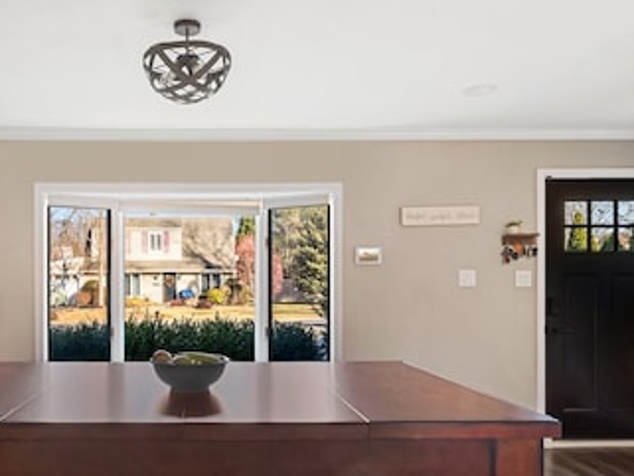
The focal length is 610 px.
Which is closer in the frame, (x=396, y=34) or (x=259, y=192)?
(x=396, y=34)

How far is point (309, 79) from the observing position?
3.59 m

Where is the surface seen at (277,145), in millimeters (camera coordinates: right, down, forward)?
(-324, -697, 4756)

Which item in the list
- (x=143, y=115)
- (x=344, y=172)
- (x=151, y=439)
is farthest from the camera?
(x=344, y=172)

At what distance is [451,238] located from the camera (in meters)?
4.94

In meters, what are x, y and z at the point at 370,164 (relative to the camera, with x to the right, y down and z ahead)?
(0.37, -0.54, 4.88)

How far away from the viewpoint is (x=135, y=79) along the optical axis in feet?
11.1

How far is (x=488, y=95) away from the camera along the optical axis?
4110mm

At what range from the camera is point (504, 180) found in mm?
5035

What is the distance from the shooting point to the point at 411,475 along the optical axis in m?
1.85

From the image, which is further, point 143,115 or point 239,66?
point 143,115

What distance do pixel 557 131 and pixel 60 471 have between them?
4486 mm

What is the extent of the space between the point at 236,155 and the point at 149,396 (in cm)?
287

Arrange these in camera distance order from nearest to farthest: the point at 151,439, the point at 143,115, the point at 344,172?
1. the point at 151,439
2. the point at 143,115
3. the point at 344,172

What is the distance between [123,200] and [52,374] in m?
2.57

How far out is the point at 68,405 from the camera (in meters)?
1.85

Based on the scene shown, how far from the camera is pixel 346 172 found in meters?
4.85

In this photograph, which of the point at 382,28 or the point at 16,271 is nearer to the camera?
the point at 382,28

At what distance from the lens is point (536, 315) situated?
499 cm

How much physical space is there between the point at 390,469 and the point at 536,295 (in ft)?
11.4

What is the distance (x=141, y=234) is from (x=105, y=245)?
2.97 feet

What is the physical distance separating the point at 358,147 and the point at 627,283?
228 centimetres

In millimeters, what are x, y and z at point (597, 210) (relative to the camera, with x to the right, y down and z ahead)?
(2068, -183, 5194)
